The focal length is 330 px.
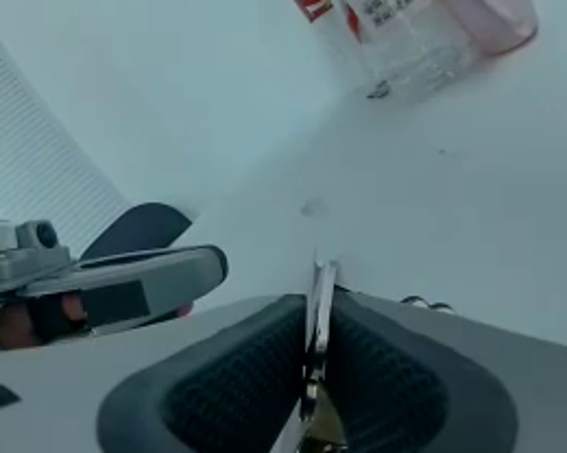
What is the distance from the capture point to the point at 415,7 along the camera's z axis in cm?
23.1

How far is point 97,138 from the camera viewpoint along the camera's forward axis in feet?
3.519

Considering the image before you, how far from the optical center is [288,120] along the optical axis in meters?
0.602

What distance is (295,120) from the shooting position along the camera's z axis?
59.2cm

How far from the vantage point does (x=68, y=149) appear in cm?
103.7

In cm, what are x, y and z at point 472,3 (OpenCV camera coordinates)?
(16.6, -18.9, 21.5)

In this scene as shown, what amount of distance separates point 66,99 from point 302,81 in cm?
94.4

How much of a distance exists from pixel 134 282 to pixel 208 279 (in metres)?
0.041

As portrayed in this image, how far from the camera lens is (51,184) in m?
1.039

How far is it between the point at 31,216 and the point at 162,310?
3.827 feet

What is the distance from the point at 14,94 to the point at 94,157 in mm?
352

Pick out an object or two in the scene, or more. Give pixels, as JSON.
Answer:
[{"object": "clip", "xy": [315, 347]}]

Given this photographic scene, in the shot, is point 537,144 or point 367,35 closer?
point 537,144

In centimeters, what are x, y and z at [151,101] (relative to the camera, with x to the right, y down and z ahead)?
(-36.6, -32.3, 82.6)

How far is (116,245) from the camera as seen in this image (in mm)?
1011

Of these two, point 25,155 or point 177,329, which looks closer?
point 177,329

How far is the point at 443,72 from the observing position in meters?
0.277

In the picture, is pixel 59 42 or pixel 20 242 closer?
pixel 20 242
